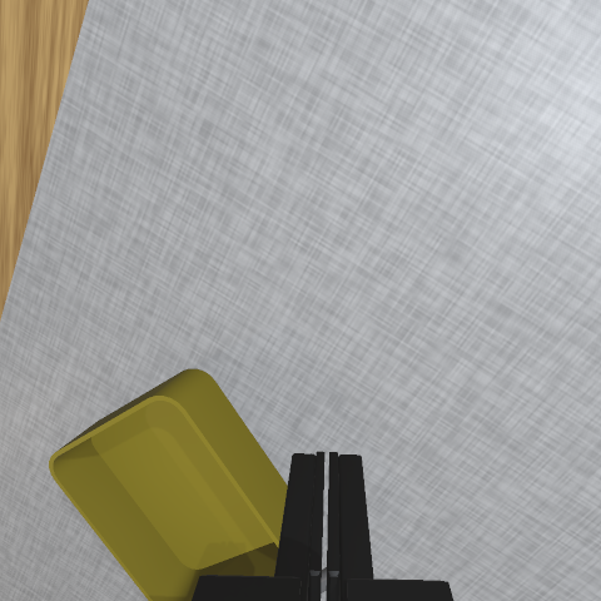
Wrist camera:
- In the wrist camera image, what side-to-side and up-down translation aligns the tool tip with the tray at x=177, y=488? Roughly is fine. Reply in plain English.
- The offset is 0.09 m to the left and 0.10 m down.
- Tell me the sideways offset of the spot at x=180, y=363 relative to the end effector. Roughly is fine. Reply in plain English.
- I'd say 0.08 m to the left.
- How far am I from the spot at x=239, y=21, measured at the fingertips? Roughly is fine. Reply in plain English.
- Something like 0.17 m.
- 0.05 m forward along the gripper axis — would that still leave it short of the tray? Answer yes or no.
- Yes
